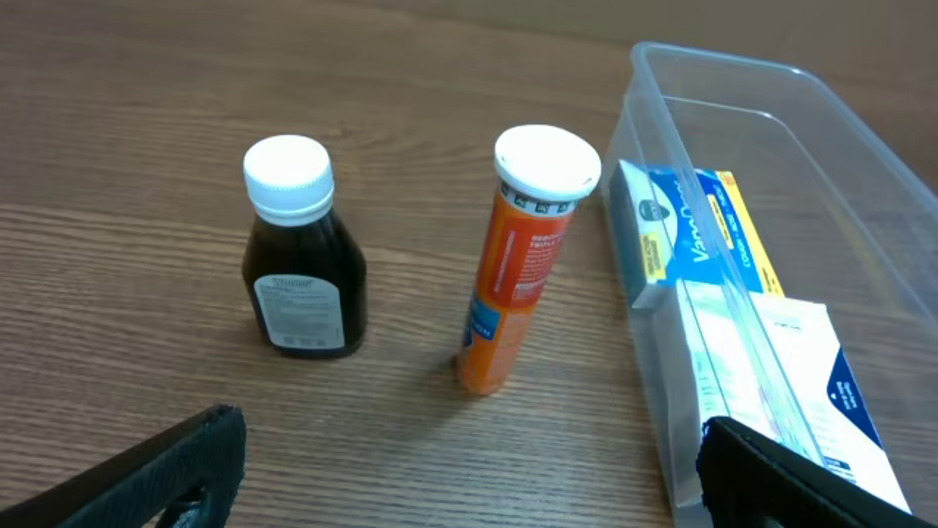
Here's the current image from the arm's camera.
**Question:** So between the brown bottle and the white cap seen at [287, 167], which one is the smaller item in reality?
**Answer:** white cap

**Question:** If the brown bottle were slid to the container seen at [548, 163], which way would it move in the image, down or up?
**Answer:** up

**Question:** quick one: in the image, would the brown bottle go down or up to get to the white cap seen at [287, 167]?
**Answer:** up

